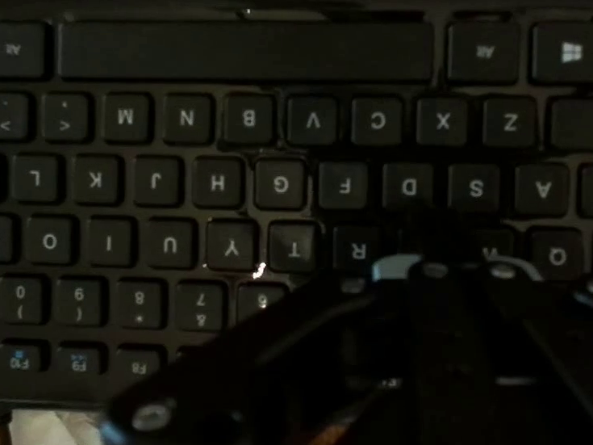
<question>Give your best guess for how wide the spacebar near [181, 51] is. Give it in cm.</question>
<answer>roughly 1.7 cm</answer>
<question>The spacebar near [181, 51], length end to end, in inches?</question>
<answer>roughly 4.4 in</answer>
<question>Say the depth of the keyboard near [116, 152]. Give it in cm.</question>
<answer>roughly 18.1 cm</answer>
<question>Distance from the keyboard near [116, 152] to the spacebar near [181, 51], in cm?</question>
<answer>roughly 3.7 cm</answer>
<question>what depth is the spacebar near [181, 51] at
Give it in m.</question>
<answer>roughly 0.176 m</answer>
